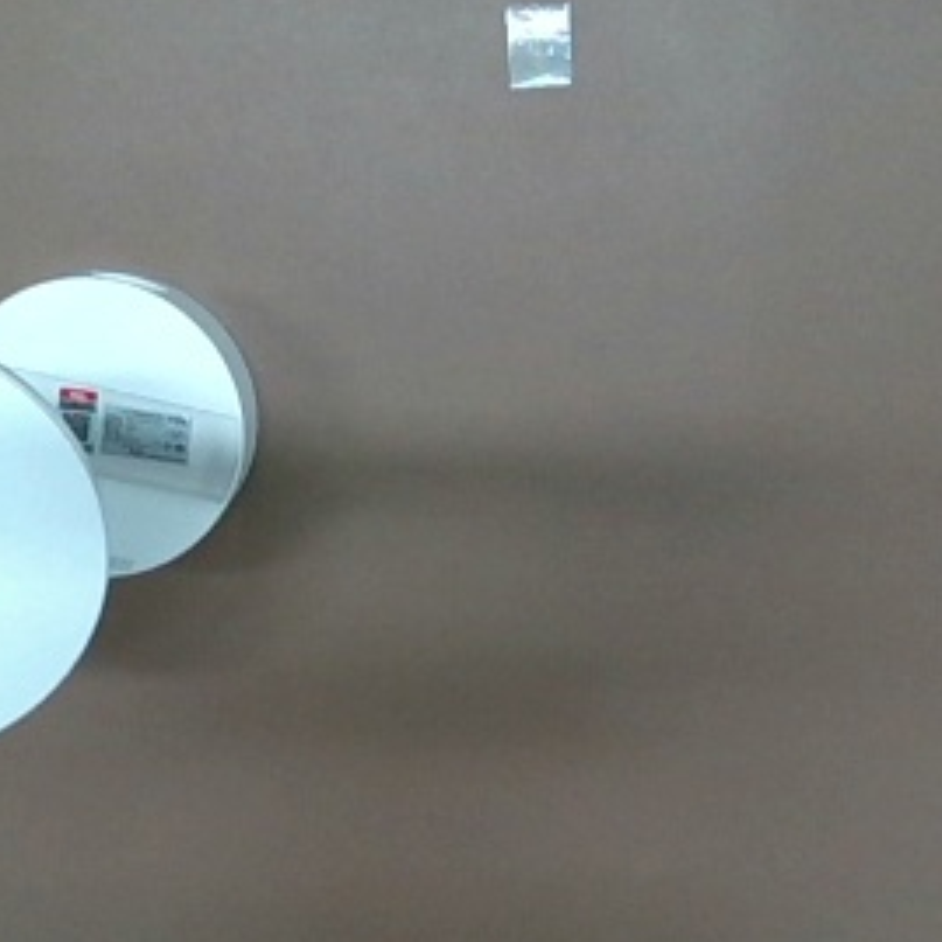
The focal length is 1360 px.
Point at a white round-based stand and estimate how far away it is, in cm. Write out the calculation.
Pixel: (124, 358)
Opposite edges: (61, 280), (215, 522)
Size in pixels = √((215 - 61)² + (522 - 280)²) = 287 px
Actual size ≈ 10.8 cm
Depth = focal length × actual size / size in pixels = 1360 × 10.8 / 287 = 51.2 cm
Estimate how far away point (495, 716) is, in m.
0.583
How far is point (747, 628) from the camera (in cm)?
57.1
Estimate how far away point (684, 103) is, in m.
0.518
